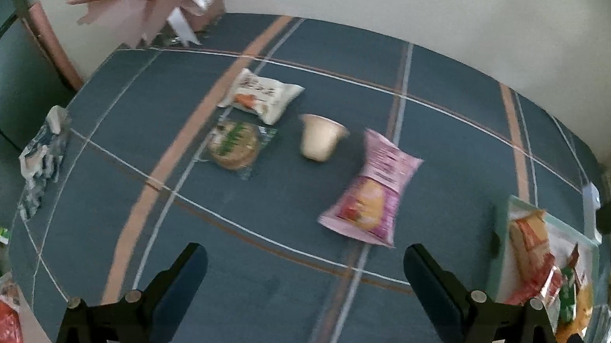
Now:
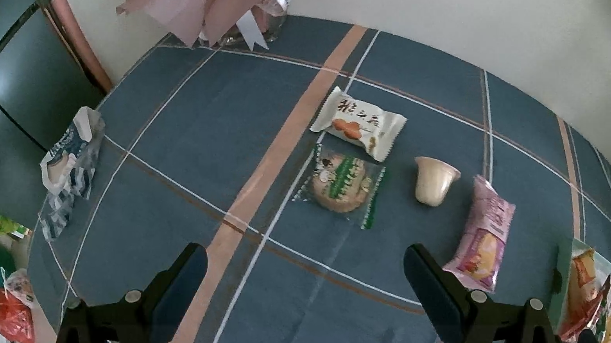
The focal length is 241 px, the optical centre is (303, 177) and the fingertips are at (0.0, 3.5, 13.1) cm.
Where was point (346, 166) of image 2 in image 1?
[237, 129]
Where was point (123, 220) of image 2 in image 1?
[81, 194]
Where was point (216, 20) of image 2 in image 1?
[153, 24]
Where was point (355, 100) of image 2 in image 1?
[259, 77]
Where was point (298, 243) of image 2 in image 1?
[198, 196]
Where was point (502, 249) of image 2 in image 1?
[394, 198]
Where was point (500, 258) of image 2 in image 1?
[393, 208]
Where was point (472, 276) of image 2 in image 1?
[358, 225]
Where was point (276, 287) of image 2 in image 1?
[179, 234]
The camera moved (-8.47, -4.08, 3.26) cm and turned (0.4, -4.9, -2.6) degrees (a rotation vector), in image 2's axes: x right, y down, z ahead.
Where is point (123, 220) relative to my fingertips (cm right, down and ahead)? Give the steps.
In image 1: (81, 194)
Lens distortion: too large to triangulate
Depth by eye ≈ 22.3 cm
Right of the camera ≈ -21.3 cm
Down from the camera ≈ 5.0 cm
From the fingertips = (right, down, depth) - fingertips = (-21.3, 5.0, 22.3) - (0.0, 3.5, 13.1) = (-21.3, 1.5, 9.2) cm
If I closed now, would that point be between the fingertips? no
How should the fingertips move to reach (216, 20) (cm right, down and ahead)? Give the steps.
In image 1: (153, 24)
Lens distortion: too large to triangulate
Depth by eye ≈ 23.1 cm
Right of the camera ≈ -10.6 cm
Down from the camera ≈ -19.1 cm
From the fingertips = (right, down, depth) - fingertips = (-10.6, -19.1, 23.1) - (0.0, 3.5, 13.1) = (-10.6, -22.6, 10.0) cm
If I closed now, would that point be between the fingertips? no
